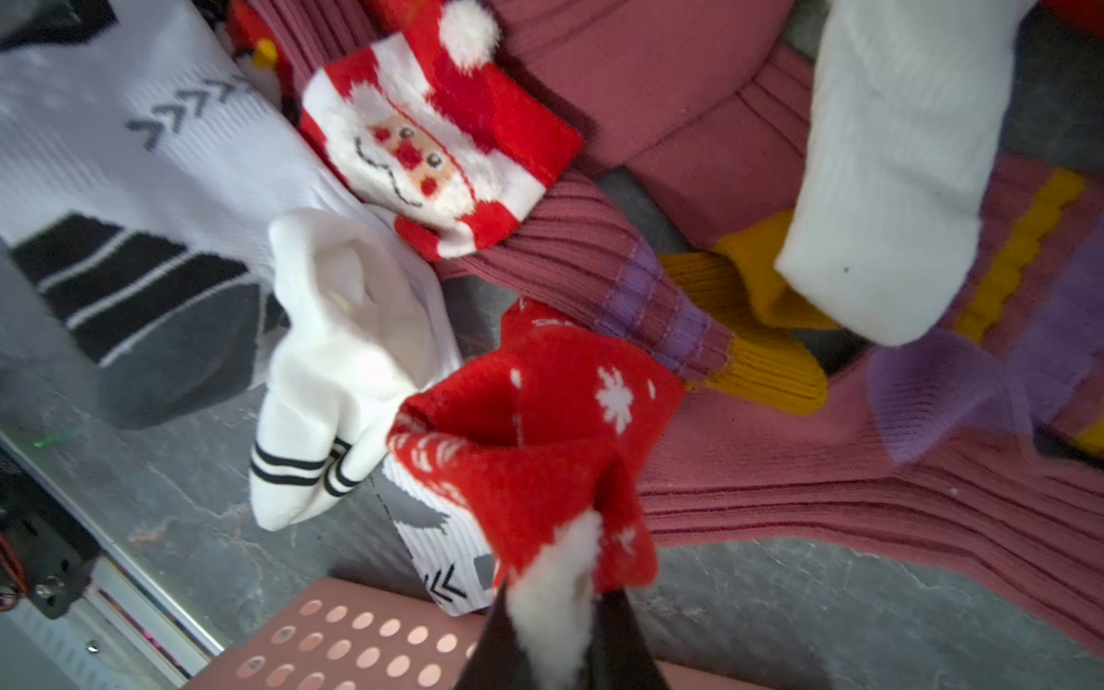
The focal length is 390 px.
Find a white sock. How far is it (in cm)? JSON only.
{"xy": [914, 63], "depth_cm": 10.7}
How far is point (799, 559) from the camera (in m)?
0.165
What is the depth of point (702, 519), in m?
0.164
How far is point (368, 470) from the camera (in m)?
0.181
